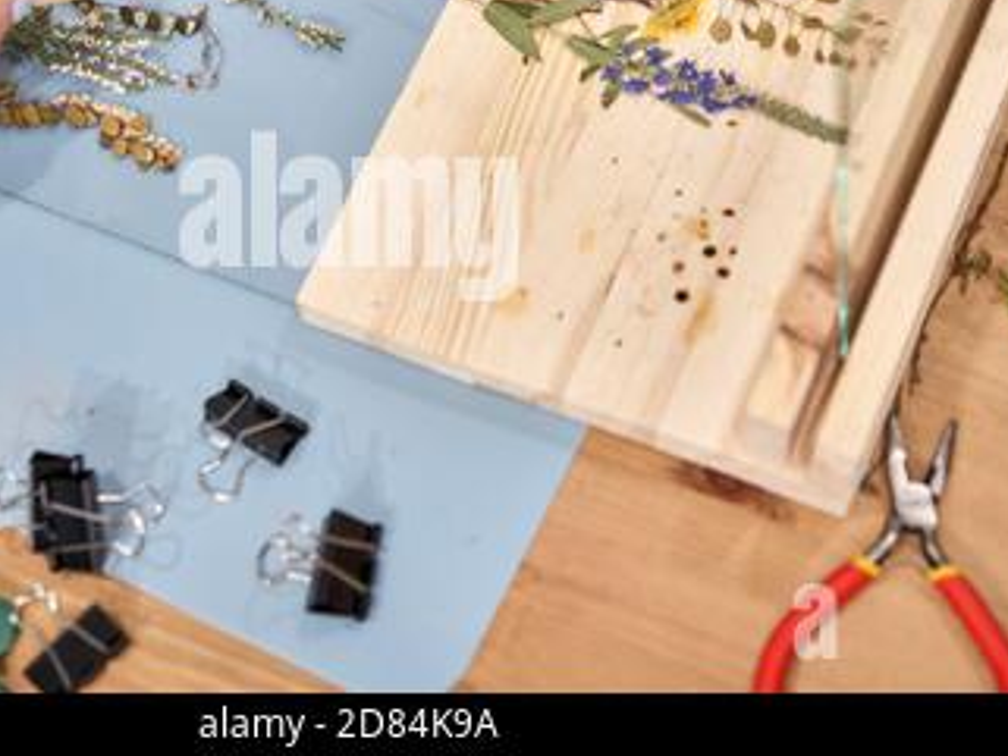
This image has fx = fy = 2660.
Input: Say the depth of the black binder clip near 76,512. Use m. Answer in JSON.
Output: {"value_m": 1.015}
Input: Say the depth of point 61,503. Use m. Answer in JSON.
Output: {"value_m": 1.017}
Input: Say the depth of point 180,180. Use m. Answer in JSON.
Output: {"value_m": 1.097}
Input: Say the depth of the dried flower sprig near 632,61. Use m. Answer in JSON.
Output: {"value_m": 1.079}
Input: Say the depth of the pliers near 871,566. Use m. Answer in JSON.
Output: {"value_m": 0.996}
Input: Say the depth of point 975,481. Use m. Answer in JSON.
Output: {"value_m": 1.016}
